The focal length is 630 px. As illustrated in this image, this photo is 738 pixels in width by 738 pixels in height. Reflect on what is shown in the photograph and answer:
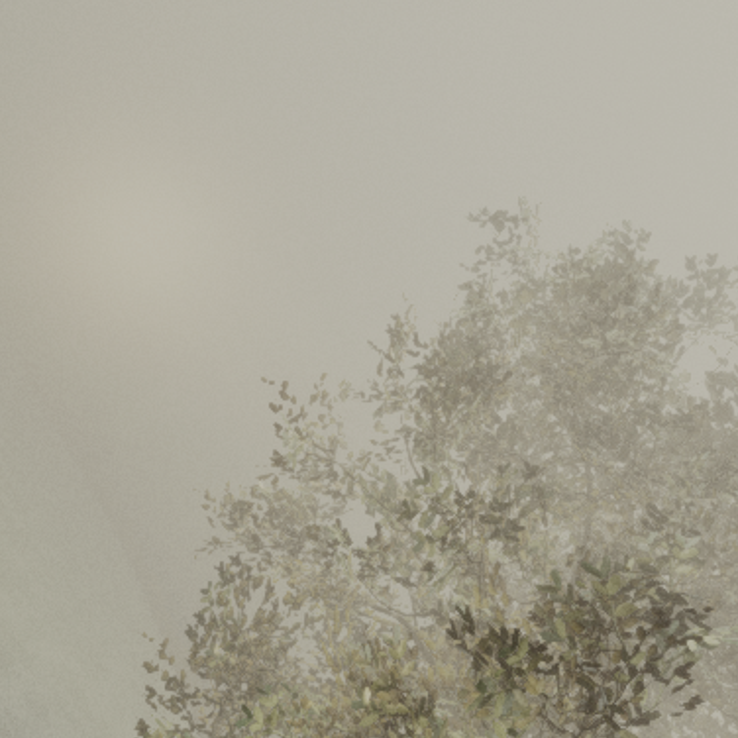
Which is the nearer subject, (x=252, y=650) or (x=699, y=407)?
(x=699, y=407)

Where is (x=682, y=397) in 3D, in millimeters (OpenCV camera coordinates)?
(5344, 487, 10635)

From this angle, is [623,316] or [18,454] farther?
[18,454]

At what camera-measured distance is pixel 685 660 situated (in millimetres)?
4705

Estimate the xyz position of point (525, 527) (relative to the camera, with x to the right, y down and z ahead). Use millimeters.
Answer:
(1727, 1739, 6904)

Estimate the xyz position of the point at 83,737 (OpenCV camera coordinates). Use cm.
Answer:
(-958, 1239, 2136)

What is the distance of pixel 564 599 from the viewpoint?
4.97 m

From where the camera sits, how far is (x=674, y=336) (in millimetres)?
9120

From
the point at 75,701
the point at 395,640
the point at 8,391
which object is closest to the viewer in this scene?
the point at 395,640

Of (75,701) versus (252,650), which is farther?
(75,701)

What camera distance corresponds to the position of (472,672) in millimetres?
6298

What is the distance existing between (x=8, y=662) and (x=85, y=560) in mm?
21407

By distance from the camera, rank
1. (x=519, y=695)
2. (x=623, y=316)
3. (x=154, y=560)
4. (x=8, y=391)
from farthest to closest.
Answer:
(x=154, y=560) → (x=8, y=391) → (x=623, y=316) → (x=519, y=695)

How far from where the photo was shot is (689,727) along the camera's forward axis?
1224 cm

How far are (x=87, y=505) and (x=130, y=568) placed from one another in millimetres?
7376

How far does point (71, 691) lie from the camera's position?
23.3 meters

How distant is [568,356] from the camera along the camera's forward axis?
27.8ft
